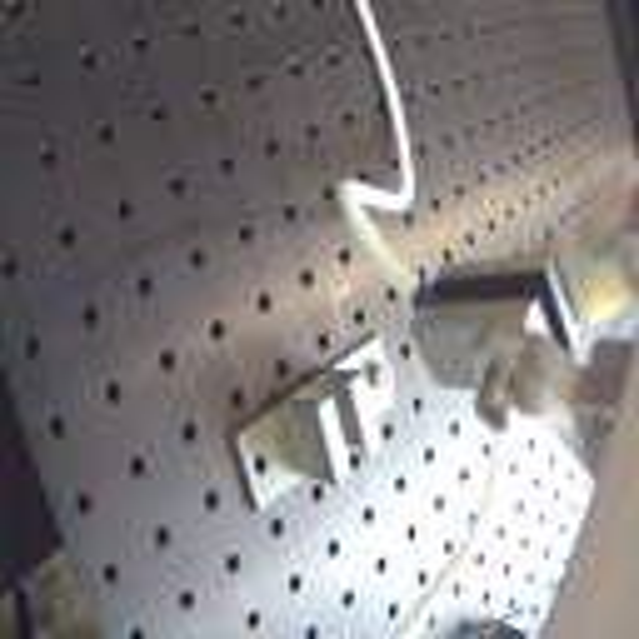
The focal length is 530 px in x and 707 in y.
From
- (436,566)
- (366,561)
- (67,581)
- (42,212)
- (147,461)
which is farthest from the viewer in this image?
(67,581)

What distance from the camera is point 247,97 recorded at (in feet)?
0.754

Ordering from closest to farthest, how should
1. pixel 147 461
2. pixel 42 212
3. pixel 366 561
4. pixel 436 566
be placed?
pixel 42 212 < pixel 147 461 < pixel 366 561 < pixel 436 566

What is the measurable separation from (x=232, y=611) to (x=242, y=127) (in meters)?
0.164

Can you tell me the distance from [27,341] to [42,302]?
0.014 meters

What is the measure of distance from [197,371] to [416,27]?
0.667ft

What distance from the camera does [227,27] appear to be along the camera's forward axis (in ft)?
0.735

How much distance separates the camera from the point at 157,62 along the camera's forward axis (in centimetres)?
20.5

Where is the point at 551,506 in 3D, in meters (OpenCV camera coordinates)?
(0.179, 0.109, 0.378)

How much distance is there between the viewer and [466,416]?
31.5 centimetres

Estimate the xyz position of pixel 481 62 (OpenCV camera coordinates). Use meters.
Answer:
(0.108, -0.135, 0.334)

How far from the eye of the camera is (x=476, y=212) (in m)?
0.324

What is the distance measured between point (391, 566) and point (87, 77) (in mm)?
237

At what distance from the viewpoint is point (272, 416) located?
23.1 centimetres

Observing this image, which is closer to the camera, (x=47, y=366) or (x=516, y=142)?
(x=47, y=366)

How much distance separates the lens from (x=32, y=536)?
0.297 meters

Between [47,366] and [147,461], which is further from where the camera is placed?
[147,461]

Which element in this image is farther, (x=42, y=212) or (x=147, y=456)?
(x=147, y=456)

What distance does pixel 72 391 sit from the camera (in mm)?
184

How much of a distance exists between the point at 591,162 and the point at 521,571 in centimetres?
27.9

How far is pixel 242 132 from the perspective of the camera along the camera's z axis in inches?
8.99

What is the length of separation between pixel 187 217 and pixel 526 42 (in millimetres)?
299

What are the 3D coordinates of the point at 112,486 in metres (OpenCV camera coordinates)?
(-0.084, 0.048, 0.192)
